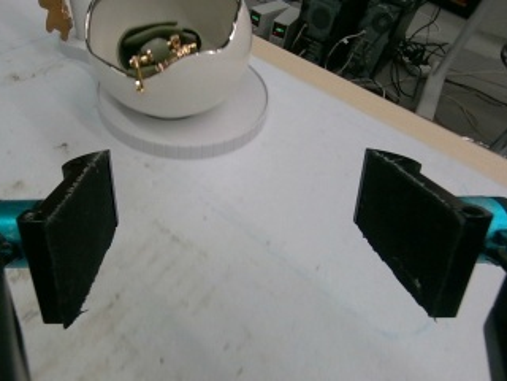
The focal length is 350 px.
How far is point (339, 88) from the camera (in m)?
0.417
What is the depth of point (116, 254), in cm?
23.3
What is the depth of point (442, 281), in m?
0.077
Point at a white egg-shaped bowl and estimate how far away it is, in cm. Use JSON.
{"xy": [194, 84], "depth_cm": 25.6}
